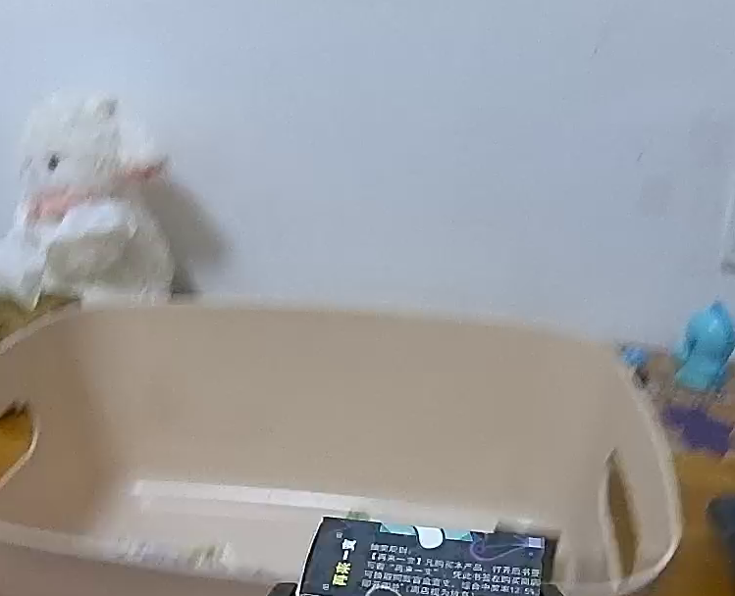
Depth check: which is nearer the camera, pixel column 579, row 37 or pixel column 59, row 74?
Pixel column 579, row 37.
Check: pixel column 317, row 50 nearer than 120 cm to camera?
Yes.
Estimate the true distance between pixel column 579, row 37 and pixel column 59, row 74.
About 49.5 cm.
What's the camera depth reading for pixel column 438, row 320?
About 36.5 cm.
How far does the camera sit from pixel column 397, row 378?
About 37.6 cm.
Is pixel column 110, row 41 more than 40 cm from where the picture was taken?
Yes.
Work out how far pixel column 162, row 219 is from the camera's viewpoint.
About 70.9 cm.
